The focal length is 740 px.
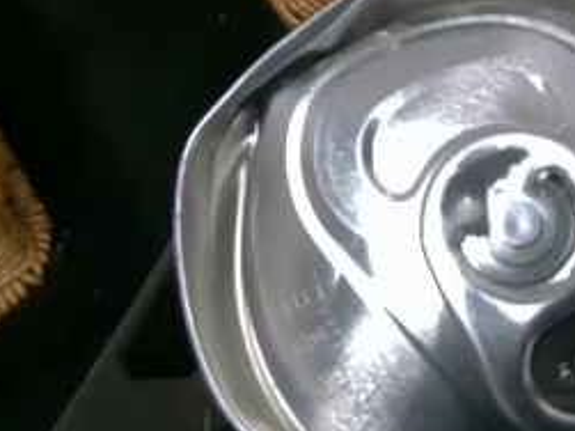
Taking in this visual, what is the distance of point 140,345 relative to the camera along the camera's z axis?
0.090 m

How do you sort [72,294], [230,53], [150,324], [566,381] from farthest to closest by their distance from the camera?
[230,53]
[72,294]
[150,324]
[566,381]

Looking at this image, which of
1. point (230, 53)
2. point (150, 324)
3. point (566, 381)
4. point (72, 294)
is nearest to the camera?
point (566, 381)

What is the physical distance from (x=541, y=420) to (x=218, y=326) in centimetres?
3.4

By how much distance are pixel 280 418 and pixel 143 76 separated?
210mm

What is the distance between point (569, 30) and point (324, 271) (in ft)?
0.130

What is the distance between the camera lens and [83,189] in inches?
10.08

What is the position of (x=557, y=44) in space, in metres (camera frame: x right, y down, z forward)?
(0.031, -0.020, 0.081)

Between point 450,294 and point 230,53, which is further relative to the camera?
point 230,53

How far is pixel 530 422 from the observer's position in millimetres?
70

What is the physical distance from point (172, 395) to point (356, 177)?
0.098 ft

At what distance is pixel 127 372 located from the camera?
0.087 metres

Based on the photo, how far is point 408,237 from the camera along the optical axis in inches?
2.97

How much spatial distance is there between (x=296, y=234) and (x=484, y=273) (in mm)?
20

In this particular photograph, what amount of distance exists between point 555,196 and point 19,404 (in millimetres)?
204

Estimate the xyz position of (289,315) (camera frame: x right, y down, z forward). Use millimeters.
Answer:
(1, 10, 78)

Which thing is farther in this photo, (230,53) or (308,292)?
(230,53)

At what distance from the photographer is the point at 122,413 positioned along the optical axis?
0.081 m

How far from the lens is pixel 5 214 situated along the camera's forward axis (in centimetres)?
21.4

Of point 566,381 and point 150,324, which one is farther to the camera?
point 150,324

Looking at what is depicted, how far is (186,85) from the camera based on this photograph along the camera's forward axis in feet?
0.879

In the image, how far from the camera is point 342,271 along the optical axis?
77mm

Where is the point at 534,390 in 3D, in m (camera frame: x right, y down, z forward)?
(0.024, 0.017, 0.070)
